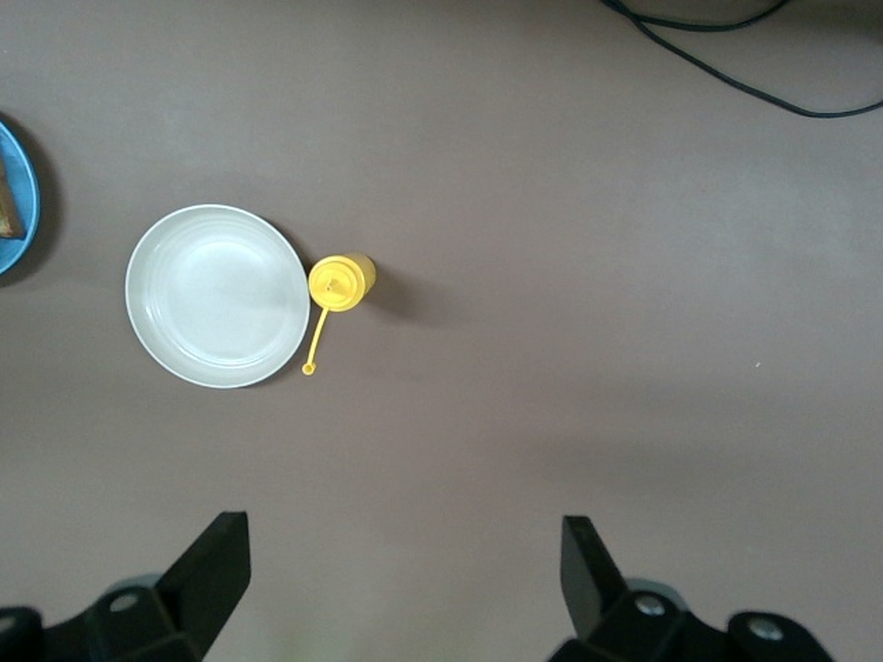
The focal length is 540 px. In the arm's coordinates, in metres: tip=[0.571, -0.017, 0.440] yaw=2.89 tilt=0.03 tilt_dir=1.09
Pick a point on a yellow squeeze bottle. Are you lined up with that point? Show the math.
Yellow squeeze bottle: pixel (341, 279)
Spot straight below the gripper: (433, 330)
Offset right in the image ≈ -0.073 m
Offset up in the image ≈ 0.064 m
Image right, in the arm's axes = (cos(yaw), sin(yaw)) = (cos(2.89), sin(2.89)) = (-0.969, 0.249)
Image up, in the arm's axes = (-sin(yaw), cos(yaw)) = (-0.249, -0.969)
Move = offset right × image right + offset up × image up = -0.073 × (-0.969, 0.249) + 0.064 × (-0.249, -0.969) = (0.055, -0.080) m
Target = tip + move = (0.571, -0.017) + (0.055, -0.080) = (0.626, -0.097) m
Distance to move = √(0.055² + (-0.080)²) = 0.097 m
Lined up (within 0.02 m)? 0.097 ≥ 0.02, so no
